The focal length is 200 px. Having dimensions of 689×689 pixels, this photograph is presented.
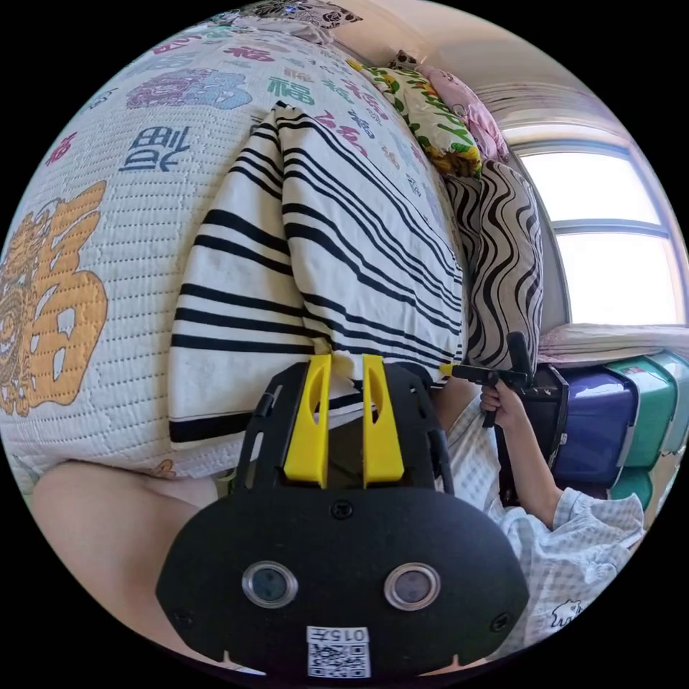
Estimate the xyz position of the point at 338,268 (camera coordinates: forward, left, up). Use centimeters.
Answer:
(20.2, 0.9, 8.8)

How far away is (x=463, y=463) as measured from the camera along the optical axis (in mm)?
337

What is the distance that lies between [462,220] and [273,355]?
121.6 centimetres

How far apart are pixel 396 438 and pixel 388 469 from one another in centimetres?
1.3

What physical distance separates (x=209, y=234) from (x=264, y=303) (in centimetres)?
7.6

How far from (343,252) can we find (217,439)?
21.7cm

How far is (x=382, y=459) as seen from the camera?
2.56 inches

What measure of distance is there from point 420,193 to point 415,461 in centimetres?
68.1

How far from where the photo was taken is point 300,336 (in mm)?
186

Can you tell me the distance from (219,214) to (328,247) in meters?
0.108

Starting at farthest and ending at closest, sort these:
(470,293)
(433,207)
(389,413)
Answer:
1. (470,293)
2. (433,207)
3. (389,413)

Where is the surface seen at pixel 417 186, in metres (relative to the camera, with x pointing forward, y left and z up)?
(0.462, -0.210, 0.491)

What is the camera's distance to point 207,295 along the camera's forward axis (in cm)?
12.6

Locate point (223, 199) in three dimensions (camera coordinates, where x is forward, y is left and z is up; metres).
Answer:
(0.124, 0.107, 0.131)

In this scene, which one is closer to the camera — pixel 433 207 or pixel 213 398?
pixel 213 398

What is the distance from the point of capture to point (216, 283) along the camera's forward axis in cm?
13.1

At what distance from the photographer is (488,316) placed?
65.5 cm

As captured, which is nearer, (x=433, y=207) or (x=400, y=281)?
(x=400, y=281)

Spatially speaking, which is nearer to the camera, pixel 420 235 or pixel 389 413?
pixel 389 413

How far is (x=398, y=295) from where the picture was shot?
0.309 metres

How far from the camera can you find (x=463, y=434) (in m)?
0.404

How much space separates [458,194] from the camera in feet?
2.727

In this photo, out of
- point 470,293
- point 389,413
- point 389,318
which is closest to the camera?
point 389,413
